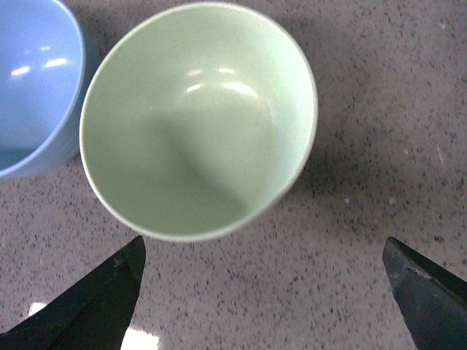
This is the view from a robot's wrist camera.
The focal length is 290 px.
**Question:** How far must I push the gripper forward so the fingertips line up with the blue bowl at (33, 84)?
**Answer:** approx. 17.5 centimeters

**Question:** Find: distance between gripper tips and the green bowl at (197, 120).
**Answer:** approx. 13.5 centimeters

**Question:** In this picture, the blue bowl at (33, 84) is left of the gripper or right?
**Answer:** left

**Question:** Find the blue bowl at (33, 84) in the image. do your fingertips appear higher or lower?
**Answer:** lower

